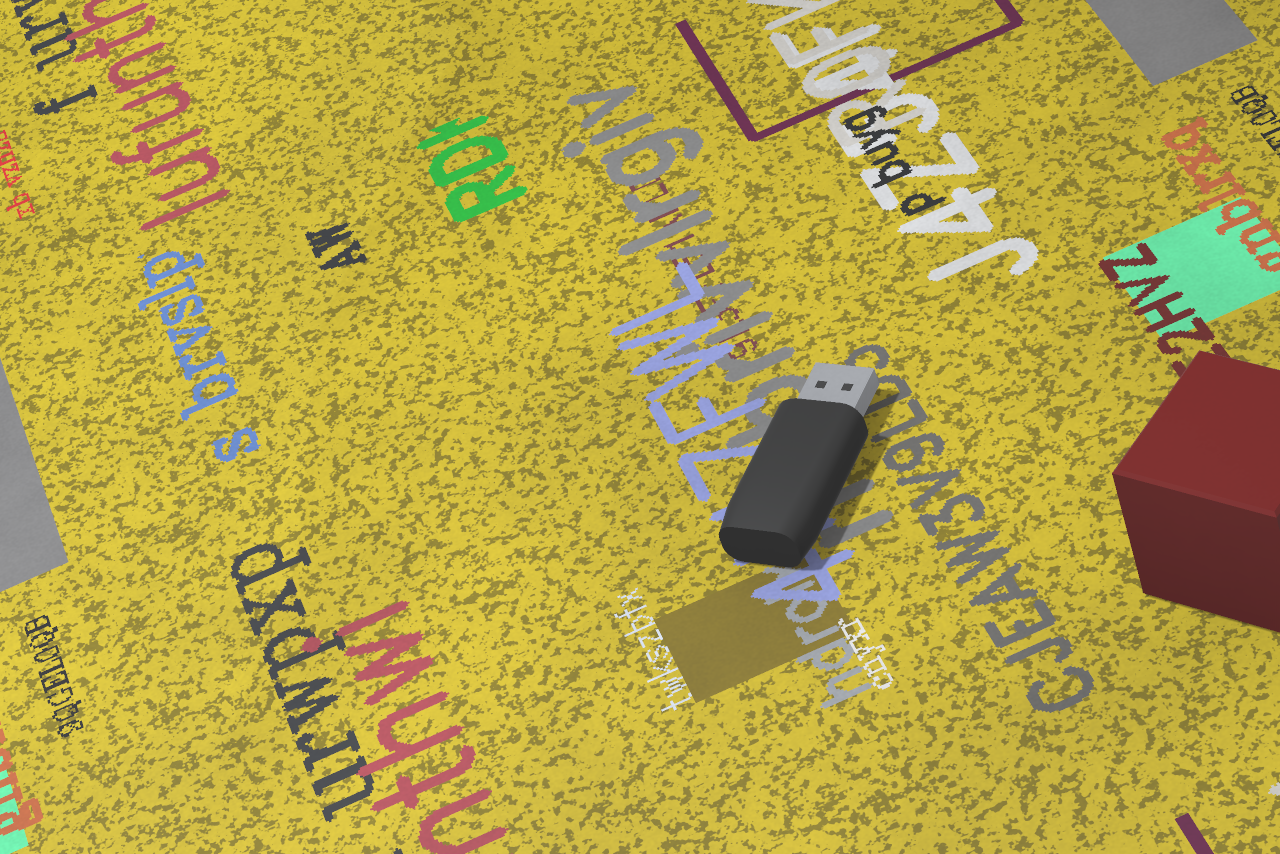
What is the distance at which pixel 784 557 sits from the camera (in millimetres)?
698

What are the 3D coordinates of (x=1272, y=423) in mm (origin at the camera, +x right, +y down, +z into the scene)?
(105, -1, 650)

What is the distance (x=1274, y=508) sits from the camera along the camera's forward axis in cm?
63.6

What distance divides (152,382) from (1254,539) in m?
0.246

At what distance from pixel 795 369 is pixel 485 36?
14.0 centimetres

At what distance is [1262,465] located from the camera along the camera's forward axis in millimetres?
644

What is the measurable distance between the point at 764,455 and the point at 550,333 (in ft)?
0.238

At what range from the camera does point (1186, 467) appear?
648 millimetres

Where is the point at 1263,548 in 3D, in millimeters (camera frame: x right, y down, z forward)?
(102, 20, 643)

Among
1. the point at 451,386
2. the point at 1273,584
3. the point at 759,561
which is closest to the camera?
the point at 1273,584

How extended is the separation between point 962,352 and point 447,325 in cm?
10.8

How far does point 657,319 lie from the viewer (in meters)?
0.758

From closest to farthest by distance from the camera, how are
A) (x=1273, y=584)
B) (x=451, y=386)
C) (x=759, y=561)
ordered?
(x=1273, y=584), (x=759, y=561), (x=451, y=386)

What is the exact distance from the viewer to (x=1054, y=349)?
0.722 meters

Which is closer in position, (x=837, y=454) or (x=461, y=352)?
(x=837, y=454)

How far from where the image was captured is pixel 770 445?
2.326 ft

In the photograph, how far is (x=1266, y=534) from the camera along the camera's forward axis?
64.0cm

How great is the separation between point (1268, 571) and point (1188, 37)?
164 mm

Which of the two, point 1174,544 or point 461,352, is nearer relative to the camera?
point 1174,544

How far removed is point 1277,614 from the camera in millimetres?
654

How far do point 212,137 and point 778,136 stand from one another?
13.0 cm

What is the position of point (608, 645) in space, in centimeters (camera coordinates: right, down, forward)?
(-0.6, 3.9, 69.8)

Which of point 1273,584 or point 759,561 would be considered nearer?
point 1273,584
